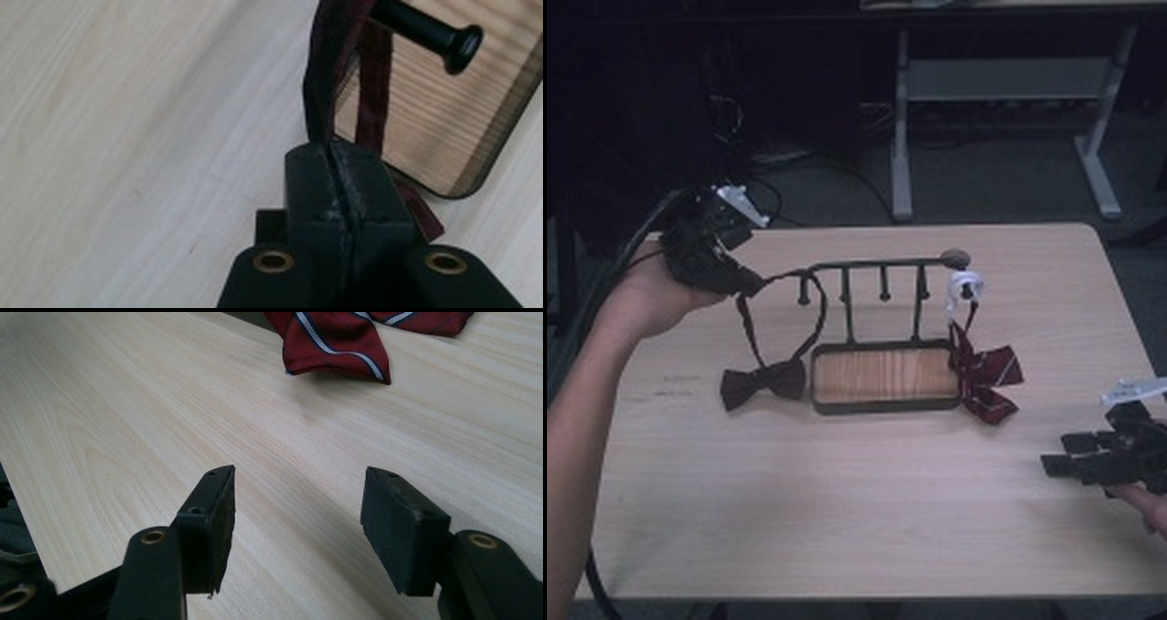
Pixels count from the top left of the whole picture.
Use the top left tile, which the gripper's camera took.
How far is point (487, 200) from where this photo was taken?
289mm

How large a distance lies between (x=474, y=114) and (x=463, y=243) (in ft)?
0.254

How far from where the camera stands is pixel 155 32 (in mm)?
346

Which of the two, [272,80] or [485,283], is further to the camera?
[272,80]

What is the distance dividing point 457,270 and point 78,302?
0.296 m

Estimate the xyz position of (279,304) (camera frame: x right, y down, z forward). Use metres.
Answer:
(0.001, 0.020, 0.066)

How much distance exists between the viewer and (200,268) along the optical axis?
30.8 cm

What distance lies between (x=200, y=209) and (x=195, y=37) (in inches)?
4.67

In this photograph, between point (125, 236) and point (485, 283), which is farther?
point (125, 236)

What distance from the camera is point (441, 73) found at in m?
0.299

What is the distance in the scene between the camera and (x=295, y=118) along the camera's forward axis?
31.8 centimetres

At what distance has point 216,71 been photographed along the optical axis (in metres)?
0.333

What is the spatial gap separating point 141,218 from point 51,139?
0.088 meters

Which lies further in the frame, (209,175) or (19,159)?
(19,159)

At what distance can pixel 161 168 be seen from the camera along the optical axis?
325 mm

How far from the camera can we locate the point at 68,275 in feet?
1.052

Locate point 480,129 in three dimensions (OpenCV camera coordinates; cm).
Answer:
(12.5, -1.4, 29.0)
